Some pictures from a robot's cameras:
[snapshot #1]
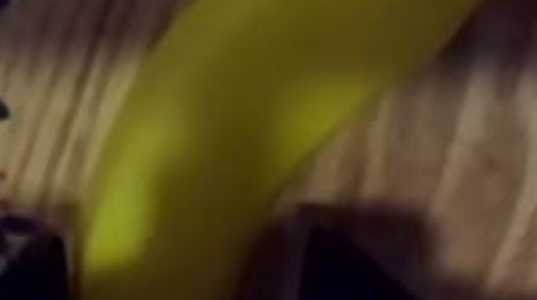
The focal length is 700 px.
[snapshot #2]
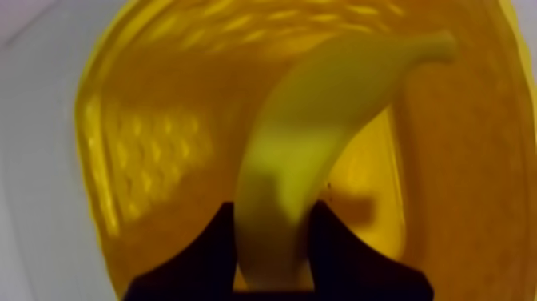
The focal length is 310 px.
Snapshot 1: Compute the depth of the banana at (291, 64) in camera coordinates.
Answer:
It's roughly 117 mm from the lens.
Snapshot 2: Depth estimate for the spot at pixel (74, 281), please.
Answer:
Roughly 282 mm.
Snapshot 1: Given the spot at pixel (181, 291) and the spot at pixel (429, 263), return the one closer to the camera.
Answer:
Looks like the spot at pixel (181, 291).
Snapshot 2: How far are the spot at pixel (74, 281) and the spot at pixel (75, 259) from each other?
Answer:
They're about 32 mm apart.
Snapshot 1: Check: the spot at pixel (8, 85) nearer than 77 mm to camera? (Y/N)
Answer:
N
